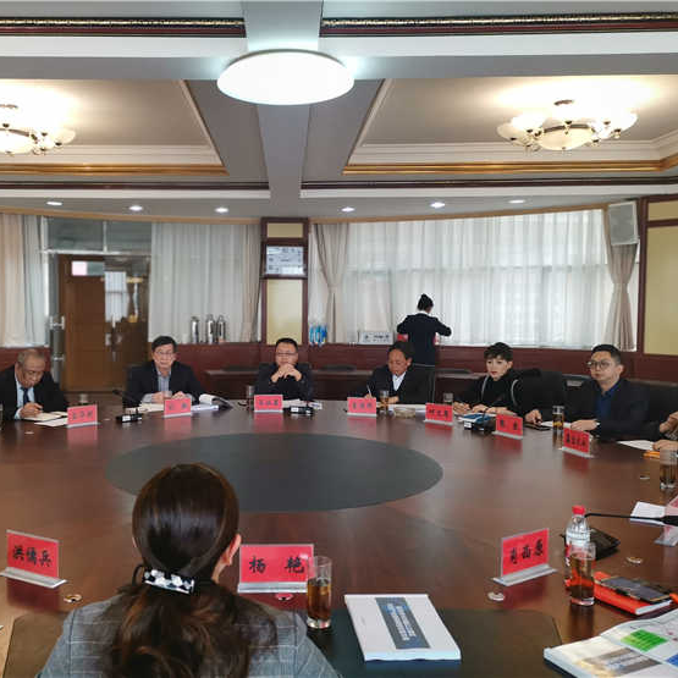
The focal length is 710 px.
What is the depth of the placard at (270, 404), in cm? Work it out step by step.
Endpoints: (252, 404), (283, 404)
Physical size ≈ 22.0 cm
Apparent size = 283 − 252 = 31 px
Depth = focal length × physical size / apparent size = 710 × 22.0 / 31 = 503.9 cm
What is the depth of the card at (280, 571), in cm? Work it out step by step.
Endpoints: (238, 559), (313, 559)
Physical size ≈ 20.6 cm
Apparent size = 313 − 238 = 75 px
Depth = focal length × physical size / apparent size = 710 × 20.6 / 75 = 195.0 cm
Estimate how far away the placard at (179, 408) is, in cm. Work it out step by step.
Endpoints: (163, 407), (192, 407)
Physical size ≈ 19.6 cm
Apparent size = 192 − 163 = 29 px
Depth = focal length × physical size / apparent size = 710 × 19.6 / 29 = 479.9 cm
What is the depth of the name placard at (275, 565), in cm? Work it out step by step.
Endpoints: (238, 557), (313, 557)
Physical size ≈ 20.7 cm
Apparent size = 313 − 238 = 75 px
Depth = focal length × physical size / apparent size = 710 × 20.7 / 75 = 196.0 cm
